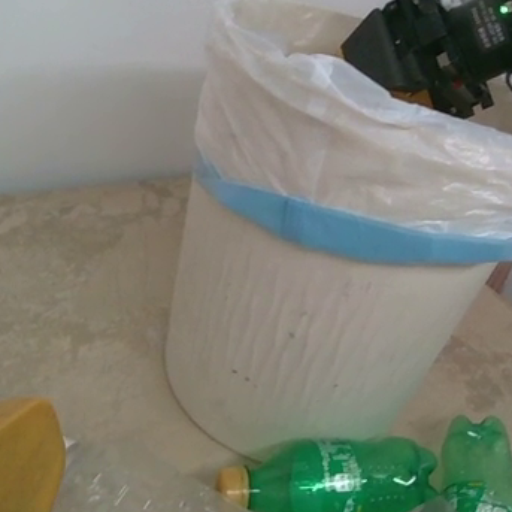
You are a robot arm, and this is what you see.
lateral and vertical gripper move to the yellow cap:
7.3cm left, 25.4cm down.
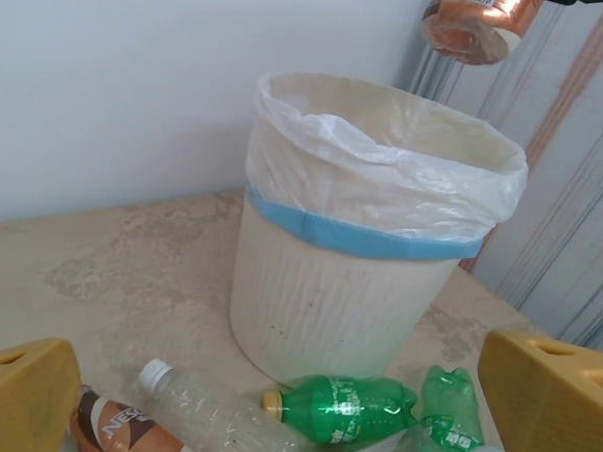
lateral and vertical gripper move to the green bottle @ column 334, row 410:
5.8cm right, 27.2cm down.
